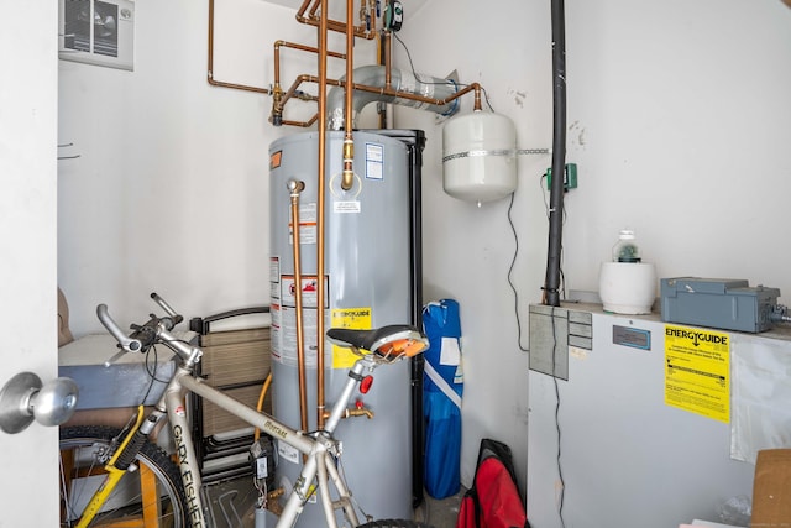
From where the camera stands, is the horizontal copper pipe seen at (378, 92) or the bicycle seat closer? the bicycle seat
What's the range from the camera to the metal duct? Maybe 171 cm.
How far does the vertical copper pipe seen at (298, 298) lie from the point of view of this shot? 136 cm from the camera.
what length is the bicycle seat It's about 23 cm long.
